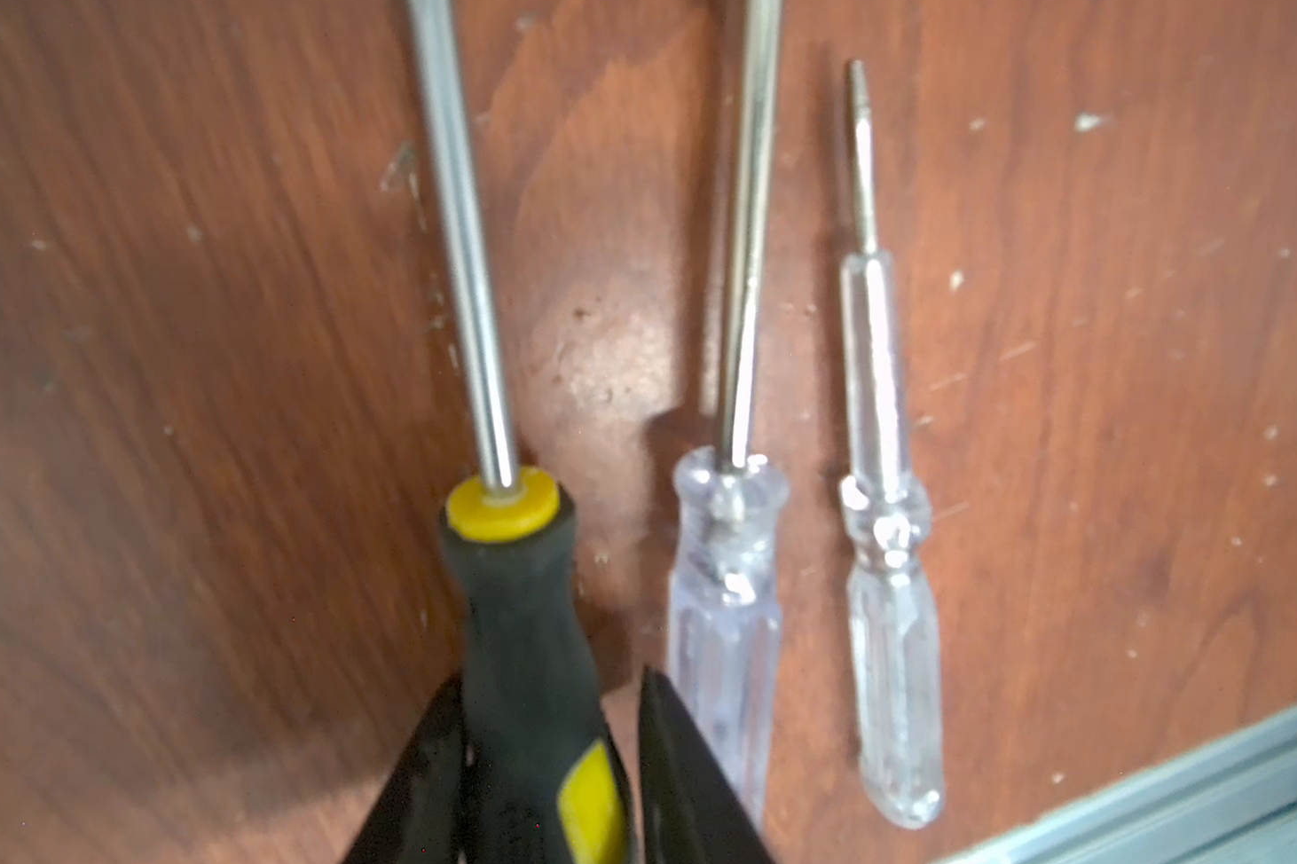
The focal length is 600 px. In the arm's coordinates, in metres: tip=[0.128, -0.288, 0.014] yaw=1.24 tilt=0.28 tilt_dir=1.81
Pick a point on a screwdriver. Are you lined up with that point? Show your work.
Screwdriver: pixel (545, 775)
Where the gripper would land: (561, 687)
Error right in the picture ≈ -0.007 m
Error up in the picture ≈ 0.008 m (measured in the arm's xy plane; from this camera angle, the point appears below the landing spot)
Picture right, in the arm's axes = (cos(yaw), sin(yaw)) = (cos(1.24), sin(1.24)) = (0.325, 0.946)
Picture up, in the arm's axes = (-sin(yaw), cos(yaw)) = (-0.946, 0.325)
Move = error right × picture right + error up × picture up = -0.007 × (0.325, 0.946) + 0.008 × (-0.946, 0.325) = (-0.010, -0.004) m
Goal = tip + move = (0.128, -0.288) + (-0.010, -0.004) = (0.118, -0.292) m
Length of the move = √((-0.010)² + (-0.004)²) = 0.011 m
Lined up (within 0.02 m)? 0.011 < 0.02, so yes
